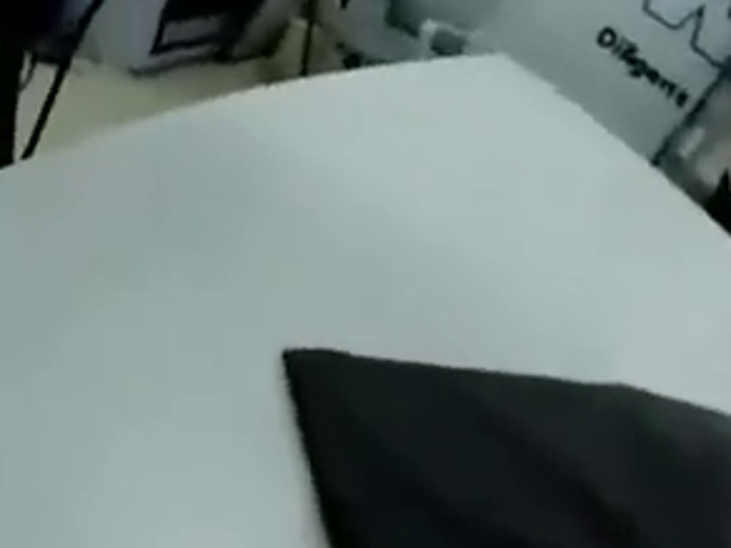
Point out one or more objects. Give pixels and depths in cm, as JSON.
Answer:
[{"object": "dark grey sleeve", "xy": [529, 481], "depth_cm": 17.6}, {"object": "white desk", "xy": [91, 356], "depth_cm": 14.3}]

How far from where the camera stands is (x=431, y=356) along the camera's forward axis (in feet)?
0.696

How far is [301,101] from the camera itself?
345 millimetres

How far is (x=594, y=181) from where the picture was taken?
55.8 cm

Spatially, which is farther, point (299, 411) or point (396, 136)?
point (396, 136)

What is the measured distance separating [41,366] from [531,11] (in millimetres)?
2623

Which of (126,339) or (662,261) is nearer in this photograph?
(126,339)

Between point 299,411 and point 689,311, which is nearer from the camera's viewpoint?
point 299,411

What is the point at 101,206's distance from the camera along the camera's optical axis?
7.52 inches

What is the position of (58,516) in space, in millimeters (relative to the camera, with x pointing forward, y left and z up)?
(105, 77, -57)

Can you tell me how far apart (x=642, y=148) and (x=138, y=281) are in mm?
2654

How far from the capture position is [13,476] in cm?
10.6

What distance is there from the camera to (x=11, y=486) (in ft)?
0.340

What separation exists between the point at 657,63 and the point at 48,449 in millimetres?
2693

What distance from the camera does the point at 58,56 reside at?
5.573 ft

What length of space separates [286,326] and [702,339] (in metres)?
0.370

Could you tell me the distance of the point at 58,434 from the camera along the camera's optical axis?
12.1 centimetres

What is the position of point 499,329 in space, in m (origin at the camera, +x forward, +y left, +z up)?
(0.249, -0.064, -0.026)
